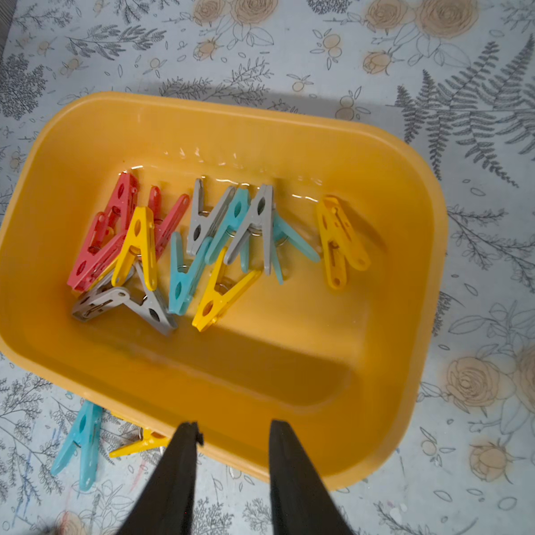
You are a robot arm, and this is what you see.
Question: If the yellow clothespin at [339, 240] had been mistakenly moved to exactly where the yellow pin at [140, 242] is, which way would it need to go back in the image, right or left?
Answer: Right

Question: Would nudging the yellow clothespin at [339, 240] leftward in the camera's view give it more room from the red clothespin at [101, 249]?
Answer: No

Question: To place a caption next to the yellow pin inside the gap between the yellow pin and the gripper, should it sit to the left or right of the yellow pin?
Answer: Right

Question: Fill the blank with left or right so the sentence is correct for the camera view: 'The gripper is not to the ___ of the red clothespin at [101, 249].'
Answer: Left

